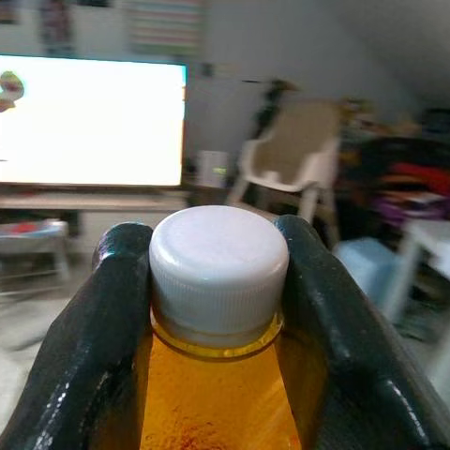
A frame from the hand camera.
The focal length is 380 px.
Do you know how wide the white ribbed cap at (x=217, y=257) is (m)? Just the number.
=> 0.025
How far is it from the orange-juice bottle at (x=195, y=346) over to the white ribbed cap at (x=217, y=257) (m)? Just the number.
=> 0.019
